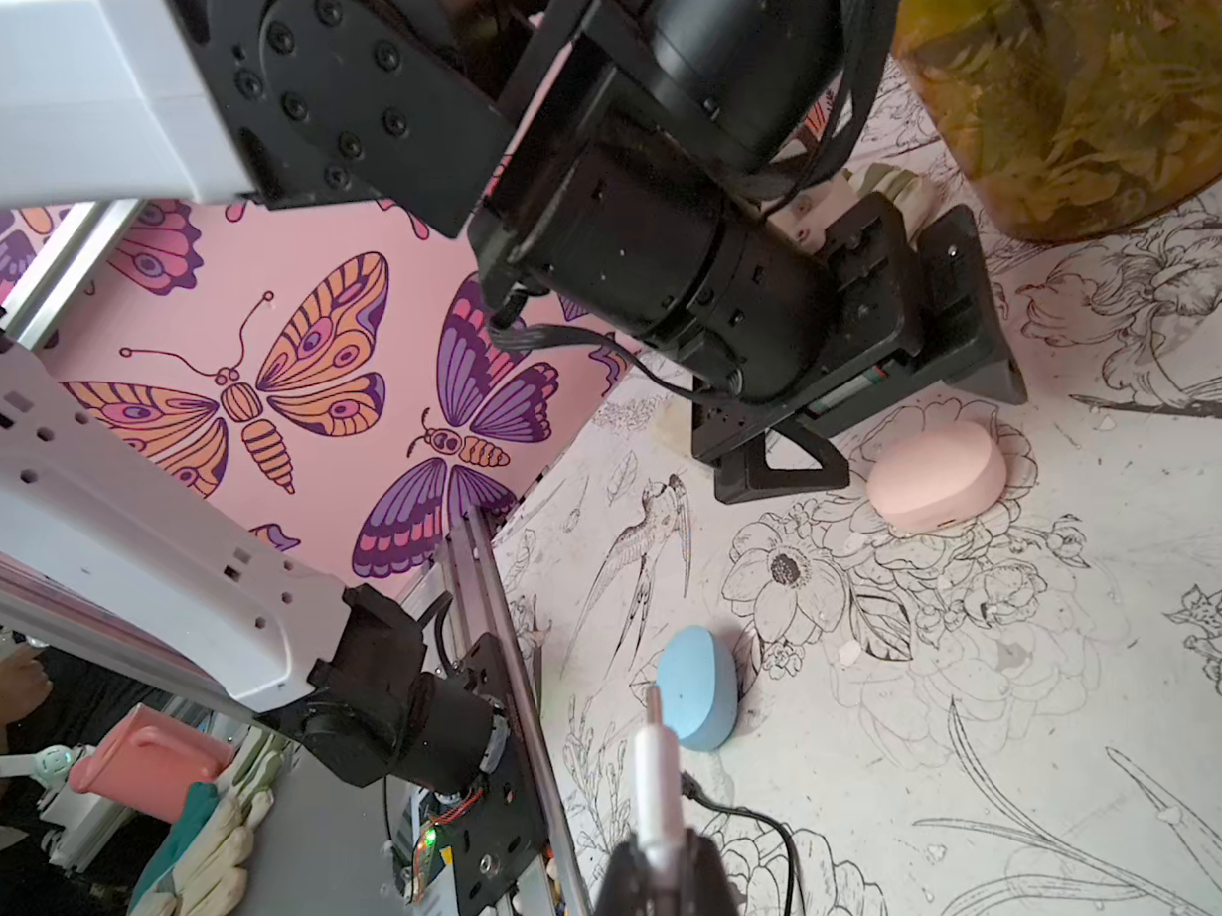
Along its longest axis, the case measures 6.3 centimetres.
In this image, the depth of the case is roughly 30.6 centimetres.
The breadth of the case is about 4.3 centimetres.
